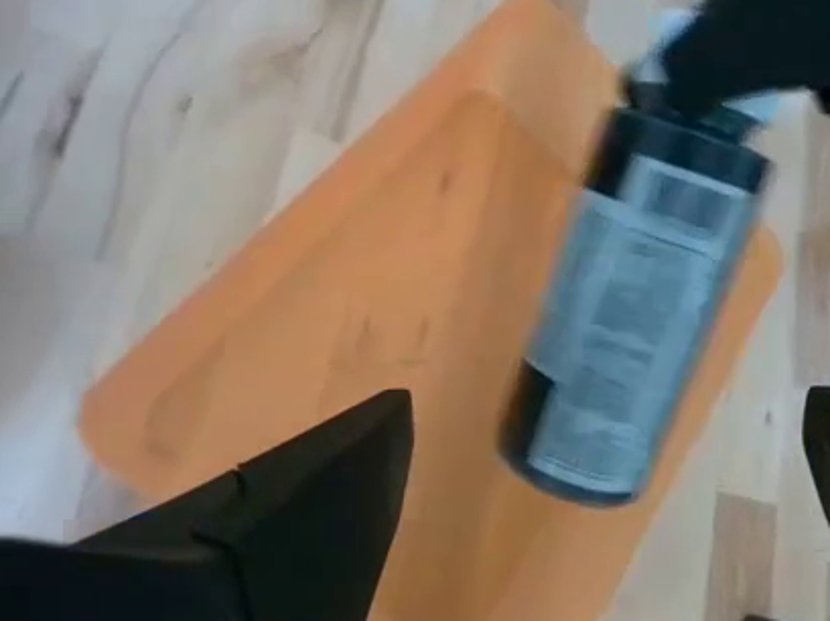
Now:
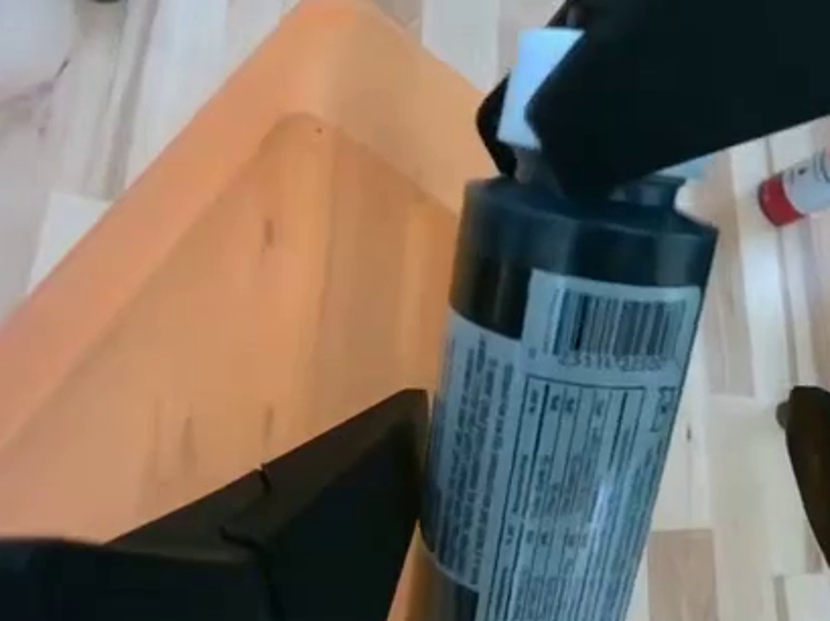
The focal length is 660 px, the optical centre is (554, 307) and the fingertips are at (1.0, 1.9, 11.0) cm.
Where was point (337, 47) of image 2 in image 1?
[522, 41]
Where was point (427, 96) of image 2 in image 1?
[583, 84]
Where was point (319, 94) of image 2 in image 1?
[500, 78]
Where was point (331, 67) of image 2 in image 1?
[514, 57]
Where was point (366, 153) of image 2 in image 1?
[526, 129]
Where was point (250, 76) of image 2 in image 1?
[461, 56]
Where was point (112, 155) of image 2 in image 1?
[341, 105]
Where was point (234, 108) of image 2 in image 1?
[443, 80]
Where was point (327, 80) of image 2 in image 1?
[509, 67]
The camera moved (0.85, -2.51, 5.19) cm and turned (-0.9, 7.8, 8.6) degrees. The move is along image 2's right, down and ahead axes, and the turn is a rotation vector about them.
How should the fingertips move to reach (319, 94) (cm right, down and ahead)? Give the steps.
Match in image 1: (500, 78)
Lens distortion: small
Corrected for the turn = (500, 78) rotated by (0.9, -7.8, -8.6) degrees = (372, 78)
Shift in x = 372 − 319 = 53 px
Pixels from centre = 372 − 554 = -182 px
Depth = (focal length × move right − pixels from centre × move ahead) ÷ shift = (660 × 0.85 − (-182) × 5.19) ÷ 53 = (561 − (-944.58)) ÷ 53 = 1505.58 ÷ 53 = 28.4 cm
Right of the camera = (x − centre x) × depth ÷ focal length = (319 − 554) × 28.4 ÷ 660 = -10.1 cm
Down from the camera = (y − centre y) × depth ÷ focal length = (94 − 307) × 28.4 ÷ 660 = -9.2 cm
From the fingertips = (right, down, depth) − fingertips = (-10.1, -9.2, 28.4) − (1.0, 1.9, 11.0) = (-11.1, -11.1, 17.4) cm
Between the fingers? no
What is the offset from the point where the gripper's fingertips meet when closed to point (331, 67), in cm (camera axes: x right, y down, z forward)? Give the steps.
Match in image 1: (514, 57)
Lens distortion: small
Corrected for the turn = (514, 57) rotated by (0.9, -7.8, -8.6) degrees = (383, 55)
Shift in x = 383 − 331 = 52 px
Pixels from centre = 383 − 554 = -171 px
Depth = (focal length × move right − pixels from centre × move ahead) ÷ shift = (660 × 0.85 − (-171) × 5.19) ÷ 52 = (561 − (-887.49)) ÷ 52 = 1448.49 ÷ 52 = 27.9 cm
Right of the camera = (x − centre x) × depth ÷ focal length = (331 − 554) × 27.9 ÷ 660 = -9.4 cm
Down from the camera = (y − centre y) × depth ÷ focal length = (67 − 307) × 27.9 ÷ 660 = -10.1 cm
From the fingertips = (right, down, depth) − fingertips = (-9.4, -10.1, 27.9) − (1.0, 1.9, 11.0) = (-10.4, -12.0, 16.9) cm
Between the fingers? no
